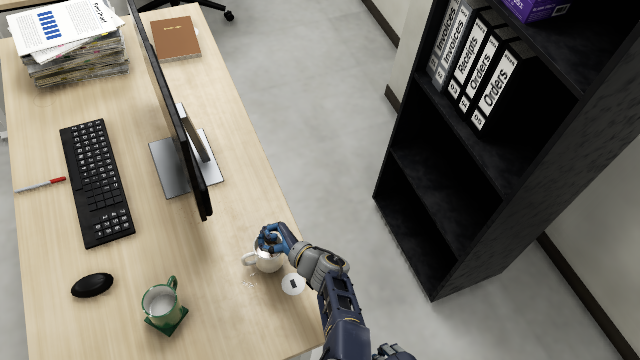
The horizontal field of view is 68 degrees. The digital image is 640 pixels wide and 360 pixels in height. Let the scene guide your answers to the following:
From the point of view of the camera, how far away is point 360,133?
2.50 m

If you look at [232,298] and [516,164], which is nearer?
[232,298]

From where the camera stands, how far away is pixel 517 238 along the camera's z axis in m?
1.66

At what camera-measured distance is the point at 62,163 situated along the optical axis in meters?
1.41

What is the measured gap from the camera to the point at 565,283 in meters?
2.10

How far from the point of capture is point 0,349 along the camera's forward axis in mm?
1782

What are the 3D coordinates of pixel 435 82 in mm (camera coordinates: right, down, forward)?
(368, -311, 1513)

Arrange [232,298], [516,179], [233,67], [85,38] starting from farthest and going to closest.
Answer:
[233,67], [85,38], [516,179], [232,298]

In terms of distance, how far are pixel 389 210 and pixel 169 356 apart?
1.27 m

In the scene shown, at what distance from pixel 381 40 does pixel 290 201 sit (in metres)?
1.29

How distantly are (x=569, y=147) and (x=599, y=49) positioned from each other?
228mm

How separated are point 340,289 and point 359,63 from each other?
206.8 cm

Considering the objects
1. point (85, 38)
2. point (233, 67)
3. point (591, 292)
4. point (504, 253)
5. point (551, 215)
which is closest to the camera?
point (85, 38)

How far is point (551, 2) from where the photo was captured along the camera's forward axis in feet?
3.48

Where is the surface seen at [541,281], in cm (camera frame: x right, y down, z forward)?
(98.1, 44.9, 210.1)

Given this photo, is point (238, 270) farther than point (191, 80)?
No

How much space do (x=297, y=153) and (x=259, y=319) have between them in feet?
4.25

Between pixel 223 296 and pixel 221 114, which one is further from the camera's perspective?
pixel 221 114

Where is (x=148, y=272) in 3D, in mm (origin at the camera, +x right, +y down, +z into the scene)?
(-449, 242, 1243)

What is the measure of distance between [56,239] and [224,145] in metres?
0.53

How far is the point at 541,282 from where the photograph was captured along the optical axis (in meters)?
2.10

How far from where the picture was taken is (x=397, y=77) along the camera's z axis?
2487mm

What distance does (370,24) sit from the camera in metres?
3.01
